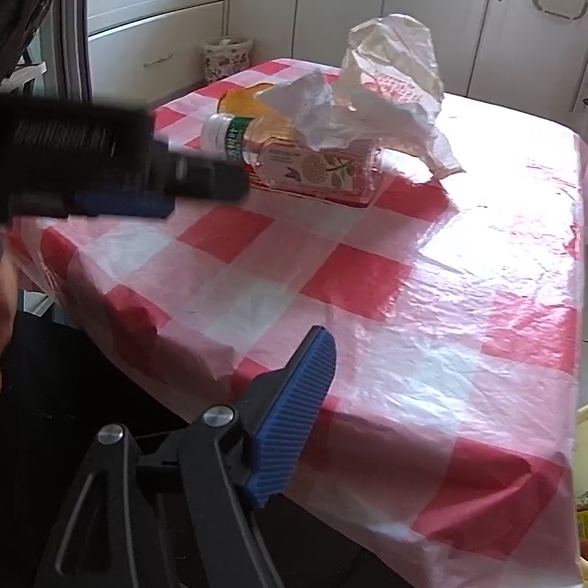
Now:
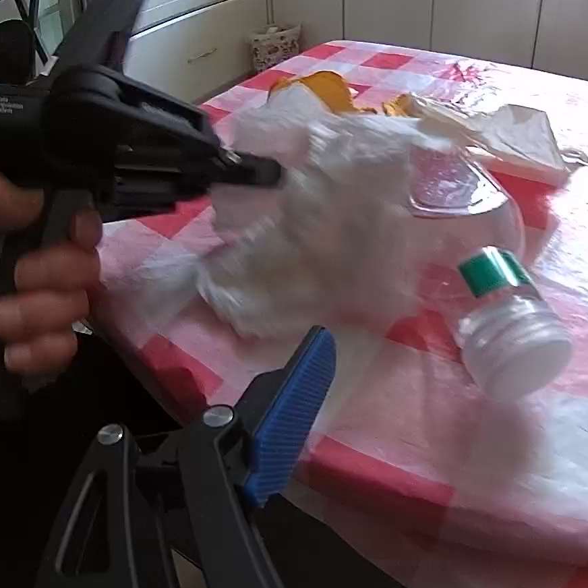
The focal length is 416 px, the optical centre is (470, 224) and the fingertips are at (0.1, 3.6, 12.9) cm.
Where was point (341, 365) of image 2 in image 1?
[262, 310]
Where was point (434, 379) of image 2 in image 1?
[333, 323]
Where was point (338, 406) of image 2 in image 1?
[257, 338]
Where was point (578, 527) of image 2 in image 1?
[436, 437]
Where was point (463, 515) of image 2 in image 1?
[345, 419]
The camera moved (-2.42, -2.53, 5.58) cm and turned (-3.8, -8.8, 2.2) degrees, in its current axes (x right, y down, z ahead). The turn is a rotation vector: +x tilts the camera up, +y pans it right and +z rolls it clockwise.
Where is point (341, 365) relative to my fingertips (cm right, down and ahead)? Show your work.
Same point in image 1: (262, 310)
Lens distortion: noticeable, but triangulation still works here
Corrected for the turn = (262, 310) rotated by (3.8, 8.8, -2.2) degrees = (341, 283)
Shift in y = 283 - 365 = -82 px
Pixels from centre = 283 - 224 = 59 px
Depth = (focal length * move down - pixels from centre * move ahead) / shift = (416 * (-2.53) - 59 * 5.58) / (-82) = (-1052.48 - 329.22) / (-82) = -1381.7 / (-82) = 16.9 cm
Right of the camera ≈ -5.6 cm
Down from the camera ≈ 6.2 cm
Offset = (right, down, depth) - fingertips = (-5.6, 6.2, 16.9) - (0.1, 3.6, 12.9) = (-5.7, 2.6, 4.0) cm
Between the fingers? no
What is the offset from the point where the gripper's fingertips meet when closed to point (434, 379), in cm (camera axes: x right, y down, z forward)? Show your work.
Same point in image 1: (333, 323)
Lens distortion: small
Corrected for the turn = (333, 323) rotated by (3.8, 8.8, -2.2) degrees = (405, 295)
Shift in y = 295 - 379 = -84 px
Pixels from centre = 295 - 224 = 71 px
Depth = (focal length * move down - pixels from centre * move ahead) / shift = (416 * (-2.53) - 71 * 5.58) / (-84) = (-1052.48 - 396.18) / (-84) = -1448.66 / (-84) = 17.2 cm
Right of the camera ≈ -1.6 cm
Down from the camera ≈ 6.8 cm
Offset = (right, down, depth) - fingertips = (-1.6, 6.8, 17.2) - (0.1, 3.6, 12.9) = (-1.7, 3.2, 4.3) cm
Between the fingers? no
